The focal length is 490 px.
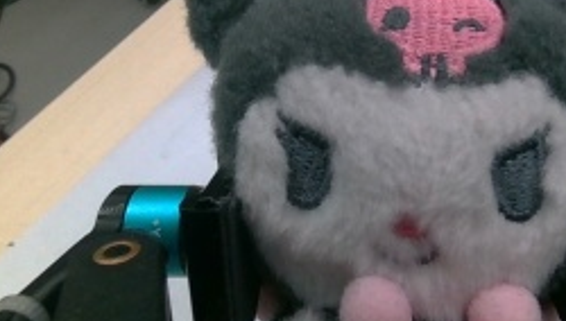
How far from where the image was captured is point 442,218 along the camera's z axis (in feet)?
0.21

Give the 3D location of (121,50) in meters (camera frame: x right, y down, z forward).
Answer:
(-0.128, -0.089, 0.412)

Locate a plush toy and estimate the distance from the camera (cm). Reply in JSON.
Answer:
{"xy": [410, 148], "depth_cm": 6.2}

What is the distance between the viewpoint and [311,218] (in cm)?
6.8

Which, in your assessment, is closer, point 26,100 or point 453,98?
point 453,98

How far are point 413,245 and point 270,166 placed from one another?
0.02m

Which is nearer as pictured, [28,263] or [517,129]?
[517,129]

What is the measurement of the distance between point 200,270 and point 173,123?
28.7 centimetres

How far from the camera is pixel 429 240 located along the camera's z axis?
6.5 centimetres

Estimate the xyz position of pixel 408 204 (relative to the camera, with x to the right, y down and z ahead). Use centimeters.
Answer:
(1.7, 0.6, 6.4)

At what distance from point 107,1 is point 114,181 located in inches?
42.39

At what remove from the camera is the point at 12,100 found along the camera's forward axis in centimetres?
122.7

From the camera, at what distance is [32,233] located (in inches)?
13.57

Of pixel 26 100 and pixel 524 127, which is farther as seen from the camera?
pixel 26 100

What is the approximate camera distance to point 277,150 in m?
0.07

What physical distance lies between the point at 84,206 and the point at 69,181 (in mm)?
30

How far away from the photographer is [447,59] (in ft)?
0.21

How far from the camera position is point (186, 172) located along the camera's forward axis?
0.34 meters
